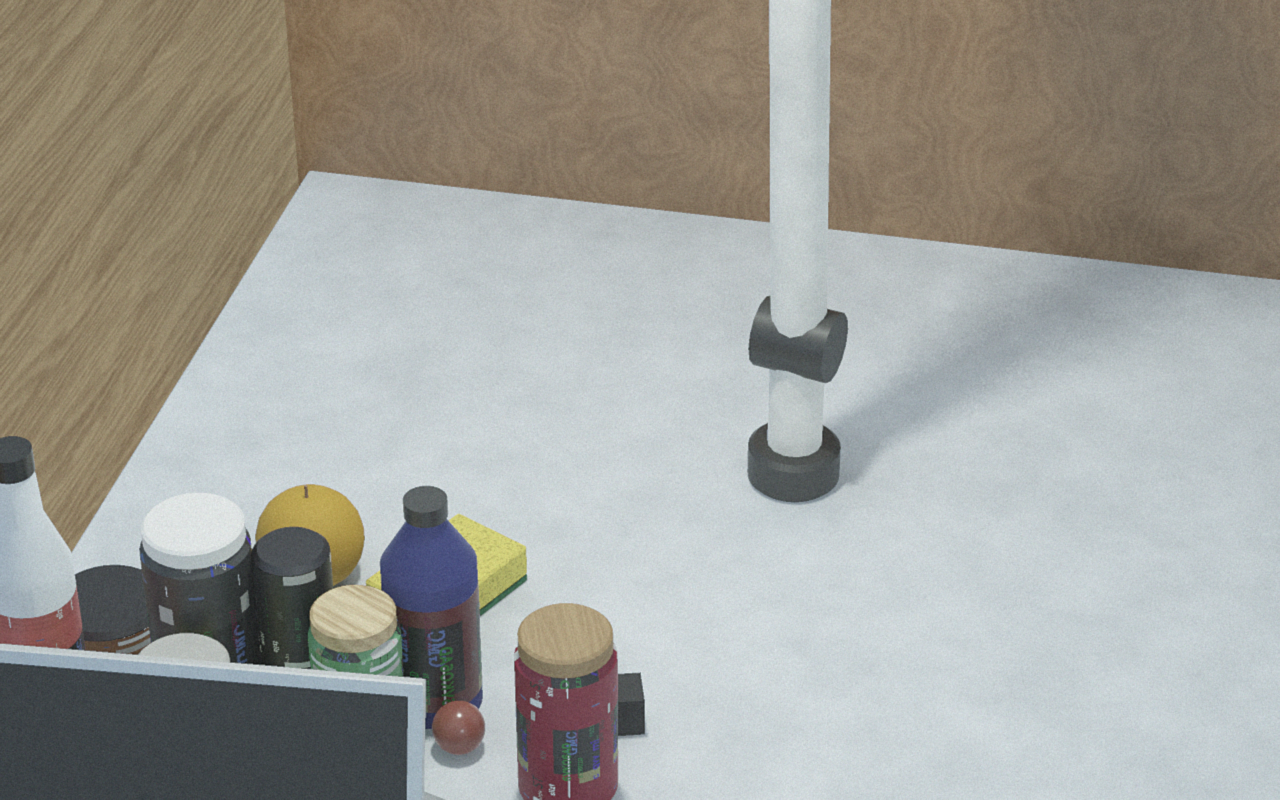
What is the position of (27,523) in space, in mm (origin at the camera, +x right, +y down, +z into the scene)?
(-400, 81, 1844)

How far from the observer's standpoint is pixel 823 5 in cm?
192.0

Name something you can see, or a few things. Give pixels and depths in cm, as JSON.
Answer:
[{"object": "jar", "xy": [200, 573], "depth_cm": 187.3}, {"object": "bottle", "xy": [435, 601], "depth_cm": 188.7}]

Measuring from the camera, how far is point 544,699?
1.815 meters

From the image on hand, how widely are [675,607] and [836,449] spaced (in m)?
0.198

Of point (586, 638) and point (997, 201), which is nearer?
point (586, 638)

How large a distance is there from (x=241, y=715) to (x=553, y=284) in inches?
31.30

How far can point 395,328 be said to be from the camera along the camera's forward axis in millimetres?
2362

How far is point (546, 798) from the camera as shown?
6.117ft

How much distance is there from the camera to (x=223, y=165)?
4099mm

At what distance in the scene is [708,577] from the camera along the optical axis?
6.852ft

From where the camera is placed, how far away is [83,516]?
134.22 inches

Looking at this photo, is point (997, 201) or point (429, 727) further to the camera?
point (997, 201)

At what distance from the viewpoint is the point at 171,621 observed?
1.896 metres

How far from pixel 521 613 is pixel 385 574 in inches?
7.27

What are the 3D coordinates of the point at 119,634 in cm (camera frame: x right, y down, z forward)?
(-36.5, 16.5, 198.3)

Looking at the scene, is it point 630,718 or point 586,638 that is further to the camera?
point 630,718

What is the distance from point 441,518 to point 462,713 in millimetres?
138
